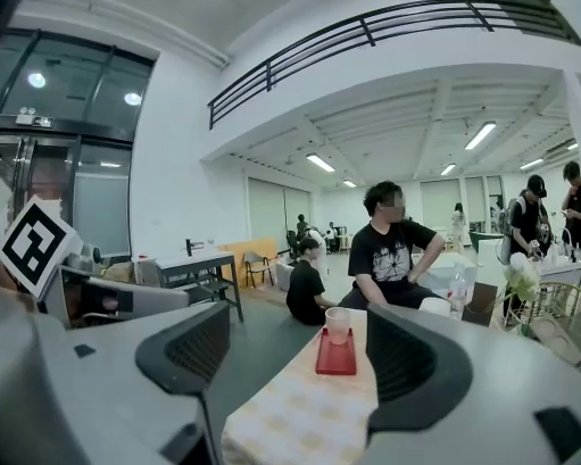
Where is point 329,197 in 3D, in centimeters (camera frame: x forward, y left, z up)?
(547.5, -127.8, 115.5)

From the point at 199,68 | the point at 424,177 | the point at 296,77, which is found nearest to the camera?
the point at 296,77

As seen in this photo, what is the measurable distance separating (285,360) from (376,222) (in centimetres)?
120.1

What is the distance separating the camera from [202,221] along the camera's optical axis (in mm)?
2880

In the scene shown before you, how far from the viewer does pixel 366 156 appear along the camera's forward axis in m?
3.752

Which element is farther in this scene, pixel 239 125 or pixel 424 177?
pixel 424 177

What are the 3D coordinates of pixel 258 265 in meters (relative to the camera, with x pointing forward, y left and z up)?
(3.619, 0.678, -0.708)

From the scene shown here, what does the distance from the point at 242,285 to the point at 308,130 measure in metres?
3.094

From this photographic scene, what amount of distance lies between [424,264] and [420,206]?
15.344ft

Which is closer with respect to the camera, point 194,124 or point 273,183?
point 194,124

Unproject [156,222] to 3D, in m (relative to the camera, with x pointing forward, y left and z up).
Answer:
(2.233, 2.039, 0.121)

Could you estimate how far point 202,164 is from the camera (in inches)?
111.52

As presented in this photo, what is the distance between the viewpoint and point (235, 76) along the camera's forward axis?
2481 millimetres

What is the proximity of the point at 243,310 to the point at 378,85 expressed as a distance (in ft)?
9.684

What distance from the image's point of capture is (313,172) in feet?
15.906

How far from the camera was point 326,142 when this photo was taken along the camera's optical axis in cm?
286.0

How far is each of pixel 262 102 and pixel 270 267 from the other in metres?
2.925

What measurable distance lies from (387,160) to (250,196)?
12.046 ft

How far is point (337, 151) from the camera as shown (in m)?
3.421

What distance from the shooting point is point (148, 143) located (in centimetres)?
202.1

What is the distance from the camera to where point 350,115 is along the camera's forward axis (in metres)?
2.151

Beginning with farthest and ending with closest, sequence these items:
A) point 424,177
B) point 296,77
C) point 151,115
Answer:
point 424,177, point 151,115, point 296,77

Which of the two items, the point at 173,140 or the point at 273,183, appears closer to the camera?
the point at 173,140
